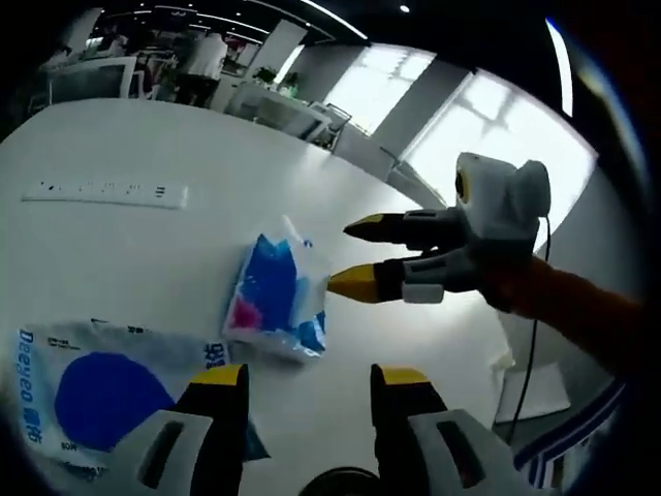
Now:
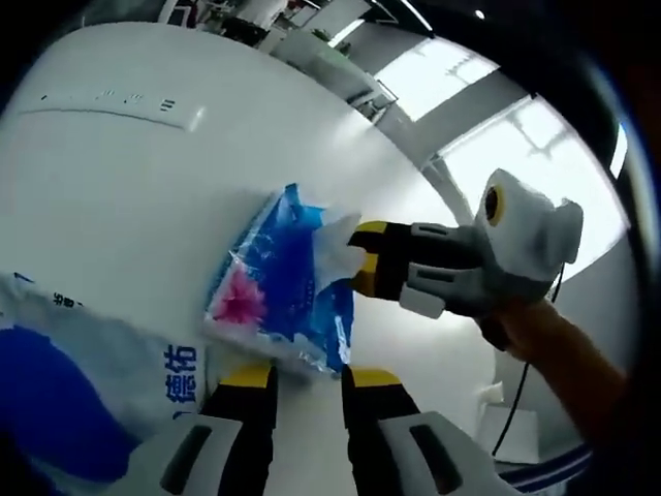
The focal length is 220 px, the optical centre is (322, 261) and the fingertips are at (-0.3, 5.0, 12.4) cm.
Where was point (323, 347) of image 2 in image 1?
[306, 336]
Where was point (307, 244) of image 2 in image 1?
[287, 268]
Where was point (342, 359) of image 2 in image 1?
[319, 341]
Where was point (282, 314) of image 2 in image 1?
[275, 315]
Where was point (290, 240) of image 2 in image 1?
[274, 269]
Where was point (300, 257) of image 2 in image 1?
[283, 277]
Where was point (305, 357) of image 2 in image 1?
[295, 345]
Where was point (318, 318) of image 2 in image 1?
[304, 316]
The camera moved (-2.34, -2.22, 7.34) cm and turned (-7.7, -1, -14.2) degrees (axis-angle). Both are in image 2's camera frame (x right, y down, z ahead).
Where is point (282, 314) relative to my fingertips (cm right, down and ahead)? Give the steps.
Same point in image 1: (275, 315)
Lens distortion: small
Corrected for the turn = (275, 315) rotated by (7.7, 1, 14.2) degrees = (272, 272)
Disparity in y = 272 - 314 = -42 px
Pixels from centre = 272 - 261 = 11 px
Depth = (focal length × move down - pixels from centre × move ahead) / disparity = (220 × (-2.22) - 11 × 7.34) / (-42) = (-488.4 - 80.74) / (-42) = -569.14 / (-42) = 13.6 cm
Right of the camera ≈ -2.5 cm
Down from the camera ≈ 3.4 cm
From the fingertips = (right, down, depth) - fingertips = (-2.5, 3.4, 13.6) - (-0.3, 5.0, 12.4) = (-2.2, -1.6, 1.2) cm
Would closing now pinch that exact spot? maybe
